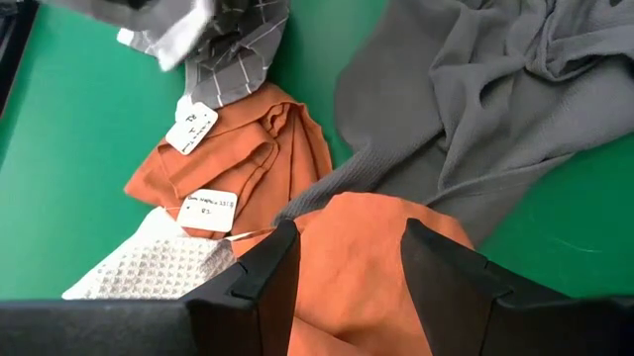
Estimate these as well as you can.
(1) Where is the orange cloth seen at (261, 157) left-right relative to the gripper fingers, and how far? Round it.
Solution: Close to 7 centimetres to the left.
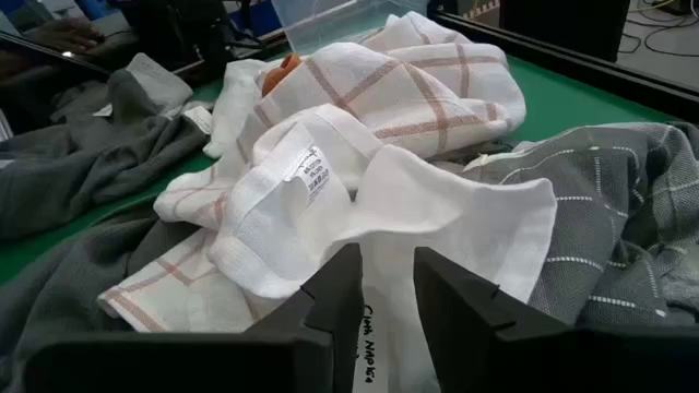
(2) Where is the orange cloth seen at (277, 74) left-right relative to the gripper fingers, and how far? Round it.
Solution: Close to 7 centimetres to the left.
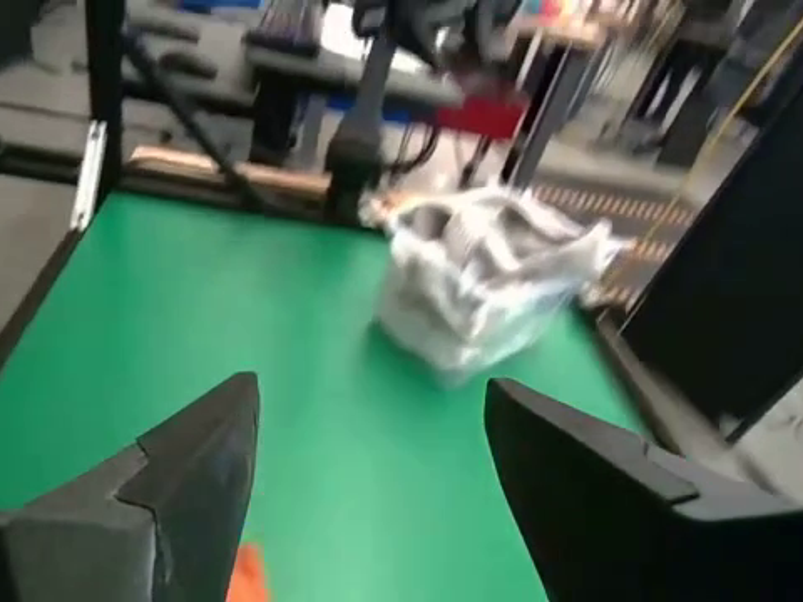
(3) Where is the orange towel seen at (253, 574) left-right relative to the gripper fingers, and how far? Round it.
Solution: Close to 7 centimetres to the left.
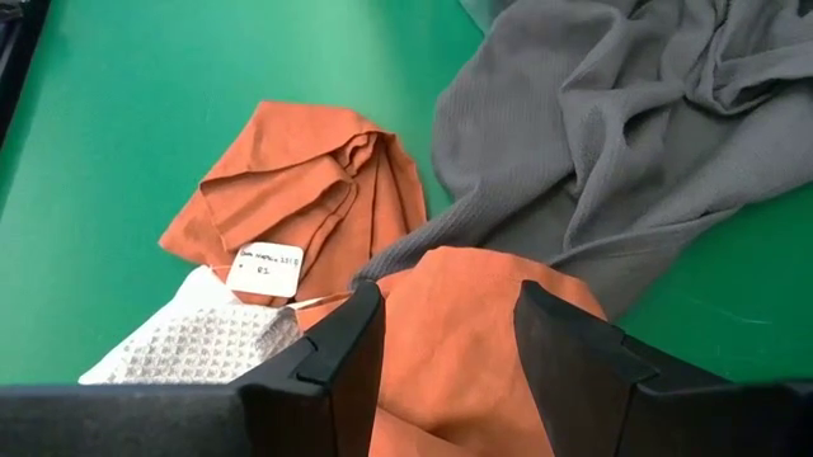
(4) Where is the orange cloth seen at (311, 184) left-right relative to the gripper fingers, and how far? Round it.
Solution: Close to 8 centimetres to the left.
